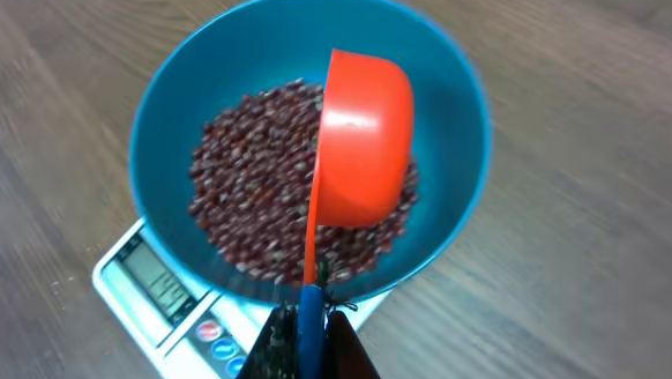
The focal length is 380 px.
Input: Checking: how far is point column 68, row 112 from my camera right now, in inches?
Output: 12.2 inches.
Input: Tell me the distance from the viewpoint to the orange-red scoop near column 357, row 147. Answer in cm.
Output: 13.5 centimeters.
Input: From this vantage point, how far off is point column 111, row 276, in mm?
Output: 239 millimeters.
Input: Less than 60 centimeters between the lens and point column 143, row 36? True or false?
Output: True.
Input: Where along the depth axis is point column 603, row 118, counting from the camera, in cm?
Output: 28.5 centimeters.
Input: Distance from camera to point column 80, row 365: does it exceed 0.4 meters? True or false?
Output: False.
